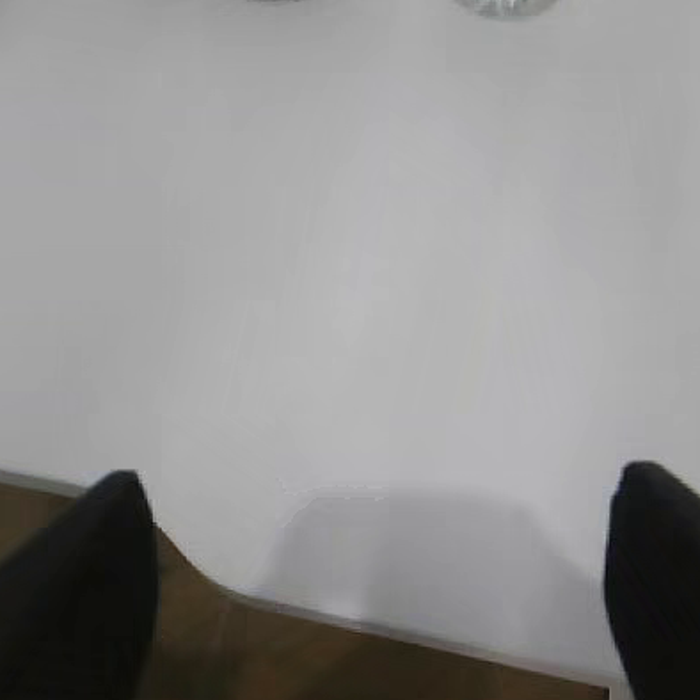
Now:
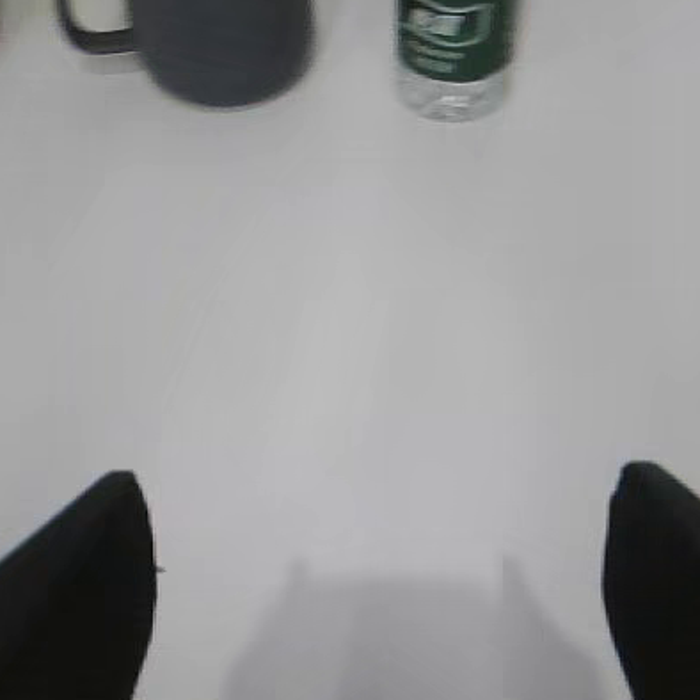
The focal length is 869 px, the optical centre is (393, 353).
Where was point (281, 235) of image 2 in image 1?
[328, 128]
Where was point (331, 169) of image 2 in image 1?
[379, 63]
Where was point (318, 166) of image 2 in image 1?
[367, 59]
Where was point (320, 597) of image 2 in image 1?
[356, 475]
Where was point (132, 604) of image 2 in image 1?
on the gripper
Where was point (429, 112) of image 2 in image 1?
[481, 9]
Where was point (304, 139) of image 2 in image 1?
[353, 31]
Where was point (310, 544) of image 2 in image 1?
[348, 426]
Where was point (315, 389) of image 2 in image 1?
[357, 282]
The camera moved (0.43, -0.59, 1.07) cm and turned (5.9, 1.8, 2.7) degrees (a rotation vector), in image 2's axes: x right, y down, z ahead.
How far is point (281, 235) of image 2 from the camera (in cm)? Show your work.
Match in image 1: (328, 128)
Lens distortion: small
With the camera's turn undone = (328, 128) rotated by (-5.9, -1.8, -2.7) degrees = (294, 225)
Disparity in x = 294 - 281 = 13 px
Pixels from centre = 294 - 393 = -99 px
Depth = (focal length * move right - pixels from centre * move ahead) / disparity = (869 * 0.43 - (-99) * 1.07) / 13 = (373.67 - (-105.93)) / 13 = 479.6 / 13 = 36.9 cm
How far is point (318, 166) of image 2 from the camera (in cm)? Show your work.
Match in image 1: (367, 59)
Lens distortion: small
With the camera's turn undone = (367, 59) rotated by (-5.9, -1.8, -2.7) degrees = (329, 157)
Disparity in x = 329 - 318 = 11 px
Pixels from centre = 329 - 393 = -64 px
Depth = (focal length * move right - pixels from centre * move ahead) / disparity = (869 * 0.43 - (-64) * 1.07) / 11 = (373.67 - (-68.48)) / 11 = 442.15 / 11 = 40.2 cm
